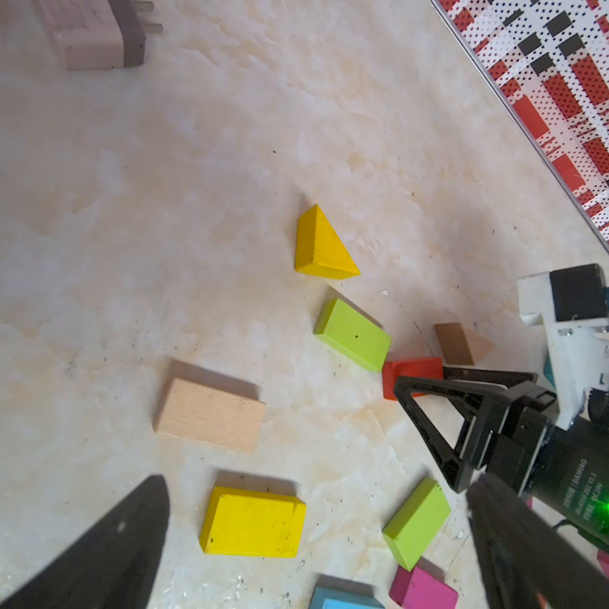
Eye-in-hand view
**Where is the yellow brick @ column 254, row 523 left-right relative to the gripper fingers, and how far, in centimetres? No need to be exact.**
Laterally, the yellow brick @ column 254, row 523 lies away from the gripper tips by 4 centimeters to the left.

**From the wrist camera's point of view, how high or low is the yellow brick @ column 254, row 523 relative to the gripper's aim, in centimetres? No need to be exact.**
In the gripper frame, the vertical correction needed to align with the yellow brick @ column 254, row 523 is 12 centimeters down.

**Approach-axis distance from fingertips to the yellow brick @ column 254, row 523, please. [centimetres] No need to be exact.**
The forward distance from the fingertips along the approach axis to the yellow brick @ column 254, row 523 is 7 centimeters.

